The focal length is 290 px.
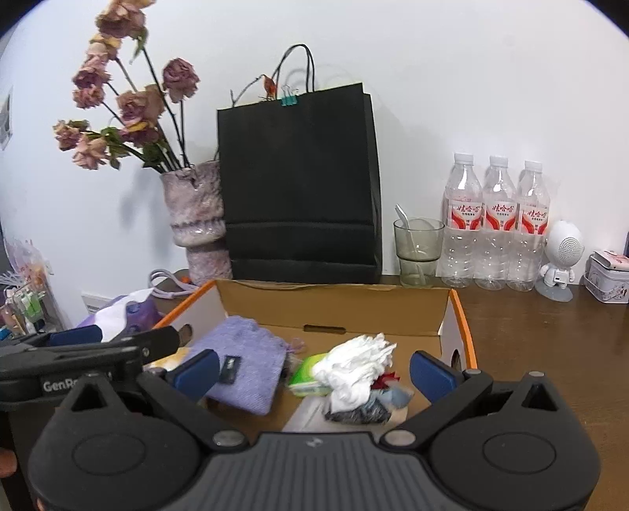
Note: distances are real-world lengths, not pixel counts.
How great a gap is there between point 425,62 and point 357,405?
0.513 m

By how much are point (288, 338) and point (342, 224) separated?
180 millimetres

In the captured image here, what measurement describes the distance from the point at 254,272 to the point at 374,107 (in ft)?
1.179

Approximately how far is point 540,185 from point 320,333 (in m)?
0.433

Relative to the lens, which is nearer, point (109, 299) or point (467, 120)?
point (467, 120)

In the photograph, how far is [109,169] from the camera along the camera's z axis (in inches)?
26.25

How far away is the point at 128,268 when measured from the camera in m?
0.808

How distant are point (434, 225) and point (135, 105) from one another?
1.775 ft

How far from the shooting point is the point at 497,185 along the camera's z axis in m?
0.388

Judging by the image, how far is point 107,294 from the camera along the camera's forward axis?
3.037 feet

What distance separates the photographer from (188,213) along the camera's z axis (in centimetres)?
48.5

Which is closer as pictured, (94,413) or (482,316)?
(94,413)

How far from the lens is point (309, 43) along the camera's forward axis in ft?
1.306

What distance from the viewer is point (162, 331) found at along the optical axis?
16.5 cm

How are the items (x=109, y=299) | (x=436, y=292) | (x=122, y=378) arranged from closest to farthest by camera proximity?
(x=122, y=378), (x=436, y=292), (x=109, y=299)

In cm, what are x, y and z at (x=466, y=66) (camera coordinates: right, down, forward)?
(25.4, -36.5, 33.9)

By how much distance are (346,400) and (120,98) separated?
513 millimetres

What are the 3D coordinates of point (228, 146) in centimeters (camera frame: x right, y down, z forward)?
(-14.2, -22.5, 42.6)

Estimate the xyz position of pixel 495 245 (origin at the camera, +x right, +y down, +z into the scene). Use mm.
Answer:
(300, -63, 419)

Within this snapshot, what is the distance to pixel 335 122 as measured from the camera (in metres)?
0.360

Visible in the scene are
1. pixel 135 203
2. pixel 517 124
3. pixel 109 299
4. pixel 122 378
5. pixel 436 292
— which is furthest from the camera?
pixel 109 299

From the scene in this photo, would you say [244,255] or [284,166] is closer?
[284,166]

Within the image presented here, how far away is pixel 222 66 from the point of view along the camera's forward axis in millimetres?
455
